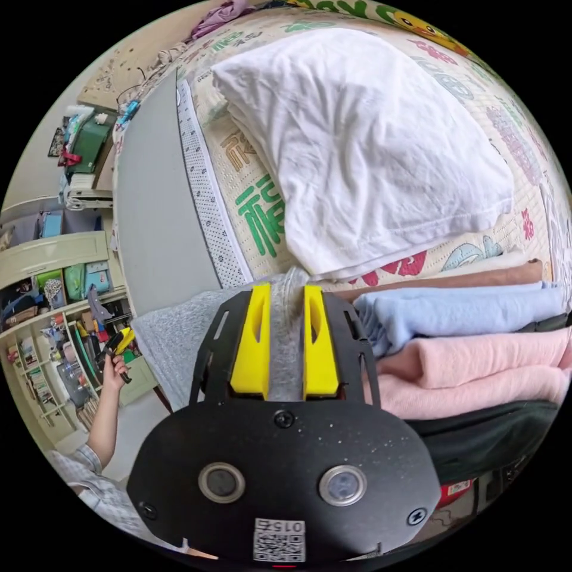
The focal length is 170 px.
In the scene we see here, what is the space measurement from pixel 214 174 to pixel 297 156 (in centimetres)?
14.3

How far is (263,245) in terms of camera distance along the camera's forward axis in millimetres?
204

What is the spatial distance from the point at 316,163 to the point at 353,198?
0.168ft

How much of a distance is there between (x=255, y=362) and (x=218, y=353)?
0.060 feet

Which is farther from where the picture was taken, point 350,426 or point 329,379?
point 329,379

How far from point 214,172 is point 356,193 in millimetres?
210

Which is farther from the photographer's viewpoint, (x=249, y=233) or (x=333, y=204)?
(x=249, y=233)

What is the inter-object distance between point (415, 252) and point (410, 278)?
0.090 feet

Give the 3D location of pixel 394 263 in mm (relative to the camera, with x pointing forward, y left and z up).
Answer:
(146, -106, 28)

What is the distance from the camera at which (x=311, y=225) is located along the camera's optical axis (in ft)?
0.497

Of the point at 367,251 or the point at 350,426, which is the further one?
the point at 367,251

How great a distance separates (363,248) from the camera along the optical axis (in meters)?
0.139

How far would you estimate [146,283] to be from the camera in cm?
30.8

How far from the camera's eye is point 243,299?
103 millimetres

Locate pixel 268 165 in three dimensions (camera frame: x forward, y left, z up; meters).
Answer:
(0.172, 0.023, 0.153)

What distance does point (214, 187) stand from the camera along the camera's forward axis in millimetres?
206

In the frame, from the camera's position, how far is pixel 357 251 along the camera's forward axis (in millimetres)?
141

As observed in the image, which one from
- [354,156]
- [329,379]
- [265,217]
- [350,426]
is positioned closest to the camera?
[350,426]

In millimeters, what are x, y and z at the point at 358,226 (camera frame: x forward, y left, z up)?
(137, -64, 58)

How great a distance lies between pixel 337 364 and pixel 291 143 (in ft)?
0.631

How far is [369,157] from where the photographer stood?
4.25 inches

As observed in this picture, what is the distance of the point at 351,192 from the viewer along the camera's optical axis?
0.129 meters

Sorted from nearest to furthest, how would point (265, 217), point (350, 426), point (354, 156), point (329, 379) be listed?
point (350, 426) < point (329, 379) < point (354, 156) < point (265, 217)
